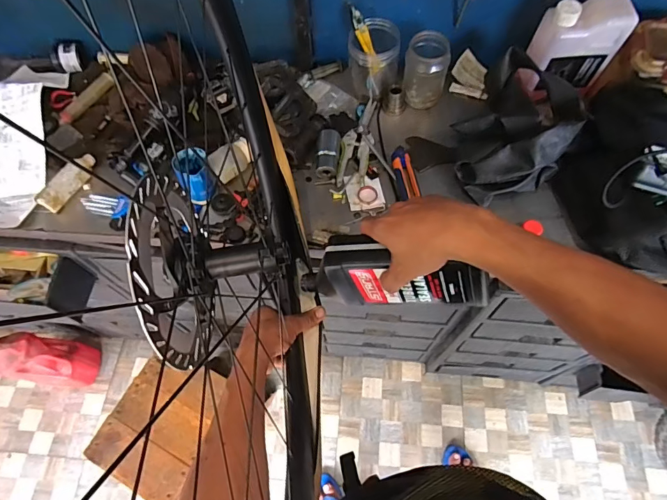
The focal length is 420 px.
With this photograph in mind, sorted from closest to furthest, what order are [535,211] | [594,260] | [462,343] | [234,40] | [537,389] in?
[594,260] → [234,40] → [535,211] → [462,343] → [537,389]

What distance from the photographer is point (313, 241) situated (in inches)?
26.36

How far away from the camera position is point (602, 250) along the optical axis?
63.7 centimetres

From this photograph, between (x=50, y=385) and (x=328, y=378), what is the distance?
3.110ft

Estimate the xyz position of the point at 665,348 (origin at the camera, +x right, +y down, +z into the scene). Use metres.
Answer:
(0.252, 0.074, 0.319)

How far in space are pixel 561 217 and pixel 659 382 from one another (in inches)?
16.46

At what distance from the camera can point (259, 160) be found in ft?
1.892

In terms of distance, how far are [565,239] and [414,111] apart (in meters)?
0.353

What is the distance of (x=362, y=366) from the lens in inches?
56.91

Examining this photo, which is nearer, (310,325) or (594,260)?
(594,260)

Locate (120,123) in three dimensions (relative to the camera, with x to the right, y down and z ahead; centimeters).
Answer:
(-39.2, -23.2, 77.4)

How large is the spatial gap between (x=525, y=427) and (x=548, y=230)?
907 mm

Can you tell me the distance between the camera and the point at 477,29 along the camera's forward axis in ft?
2.489

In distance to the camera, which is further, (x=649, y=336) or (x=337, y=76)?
(x=337, y=76)

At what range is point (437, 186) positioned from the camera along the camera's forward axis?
74.8cm

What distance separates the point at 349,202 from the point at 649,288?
1.484 feet

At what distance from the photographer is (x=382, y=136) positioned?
2.558 ft

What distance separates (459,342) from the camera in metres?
1.090

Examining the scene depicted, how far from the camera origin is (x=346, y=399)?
138.4cm

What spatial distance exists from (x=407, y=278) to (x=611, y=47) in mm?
569

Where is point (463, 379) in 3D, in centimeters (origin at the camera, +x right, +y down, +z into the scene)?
(43.6, 43.3, 140.7)

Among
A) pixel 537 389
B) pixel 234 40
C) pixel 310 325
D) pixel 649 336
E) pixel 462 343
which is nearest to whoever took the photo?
pixel 649 336

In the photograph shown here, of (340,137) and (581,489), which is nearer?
(340,137)
